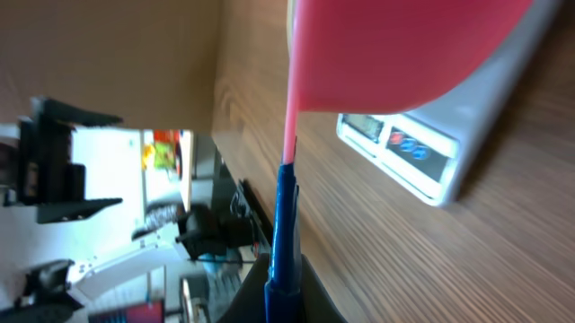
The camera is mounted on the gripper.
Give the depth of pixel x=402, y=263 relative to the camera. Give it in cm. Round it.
Depth: 29 centimetres.
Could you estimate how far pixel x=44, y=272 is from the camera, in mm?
Depth: 490 millimetres.
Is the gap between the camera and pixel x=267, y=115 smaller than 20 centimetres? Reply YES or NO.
NO.
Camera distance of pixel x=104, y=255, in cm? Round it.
Its depth is about 51 centimetres.
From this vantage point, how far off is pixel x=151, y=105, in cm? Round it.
91 centimetres.
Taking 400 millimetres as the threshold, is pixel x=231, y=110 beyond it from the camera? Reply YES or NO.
YES.
